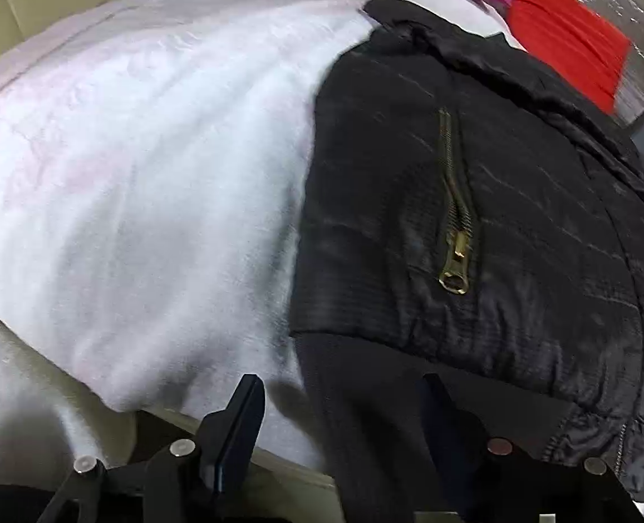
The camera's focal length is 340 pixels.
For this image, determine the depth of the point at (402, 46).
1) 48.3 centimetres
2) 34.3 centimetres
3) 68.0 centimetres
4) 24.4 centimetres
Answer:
4
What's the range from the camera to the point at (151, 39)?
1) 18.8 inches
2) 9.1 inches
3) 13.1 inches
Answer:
2
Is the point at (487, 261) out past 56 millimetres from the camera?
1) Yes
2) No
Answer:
1
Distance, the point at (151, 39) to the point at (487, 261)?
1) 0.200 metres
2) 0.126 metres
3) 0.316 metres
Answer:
3
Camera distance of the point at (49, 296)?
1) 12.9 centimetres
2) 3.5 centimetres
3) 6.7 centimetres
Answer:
1
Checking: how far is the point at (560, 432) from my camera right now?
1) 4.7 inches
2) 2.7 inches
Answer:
1
